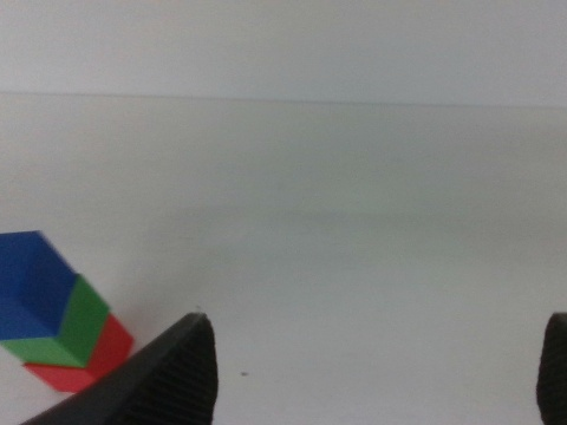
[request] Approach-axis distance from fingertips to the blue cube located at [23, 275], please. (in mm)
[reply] 185 millimetres
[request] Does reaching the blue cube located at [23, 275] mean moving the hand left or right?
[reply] Left
